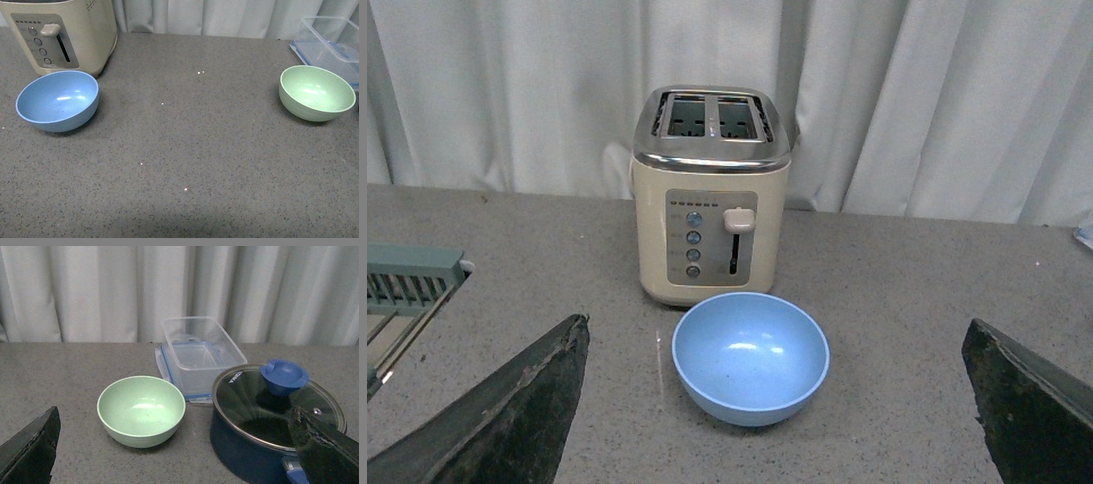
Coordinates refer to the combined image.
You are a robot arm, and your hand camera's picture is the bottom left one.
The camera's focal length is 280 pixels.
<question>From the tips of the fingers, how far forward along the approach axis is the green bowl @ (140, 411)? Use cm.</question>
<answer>29.1 cm</answer>
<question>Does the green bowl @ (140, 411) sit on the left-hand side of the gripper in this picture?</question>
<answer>yep</answer>
